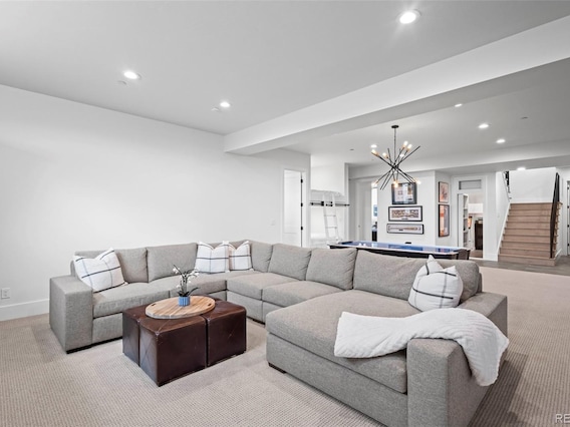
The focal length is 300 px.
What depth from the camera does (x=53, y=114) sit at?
413cm

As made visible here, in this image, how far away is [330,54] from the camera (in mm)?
2881

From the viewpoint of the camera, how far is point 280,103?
4191mm

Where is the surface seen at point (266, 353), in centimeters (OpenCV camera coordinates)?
(-15, 120, 260)

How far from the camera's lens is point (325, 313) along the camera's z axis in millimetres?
2368

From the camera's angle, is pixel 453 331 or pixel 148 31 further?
pixel 148 31

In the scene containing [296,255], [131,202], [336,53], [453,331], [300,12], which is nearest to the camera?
[453,331]

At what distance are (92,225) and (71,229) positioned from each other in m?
0.25

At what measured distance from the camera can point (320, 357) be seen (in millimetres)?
2068

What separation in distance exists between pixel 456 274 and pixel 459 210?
7761 millimetres

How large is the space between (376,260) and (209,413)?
2010mm

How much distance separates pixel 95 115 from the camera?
4.45 meters

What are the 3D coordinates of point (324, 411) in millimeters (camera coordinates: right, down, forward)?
(258, 1276, 1938)

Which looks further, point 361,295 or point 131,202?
point 131,202

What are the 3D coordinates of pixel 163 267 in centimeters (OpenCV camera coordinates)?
(-158, 70, 403)

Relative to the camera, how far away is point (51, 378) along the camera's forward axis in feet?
7.96

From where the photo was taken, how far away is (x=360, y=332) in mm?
1863

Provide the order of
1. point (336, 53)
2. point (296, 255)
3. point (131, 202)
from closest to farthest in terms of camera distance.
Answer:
1. point (336, 53)
2. point (296, 255)
3. point (131, 202)

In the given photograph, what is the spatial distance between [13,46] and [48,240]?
7.49 ft

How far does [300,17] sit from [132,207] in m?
3.72

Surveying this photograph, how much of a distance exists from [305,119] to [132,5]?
8.15 feet

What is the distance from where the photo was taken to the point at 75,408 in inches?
80.2

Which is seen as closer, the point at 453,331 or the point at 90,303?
the point at 453,331
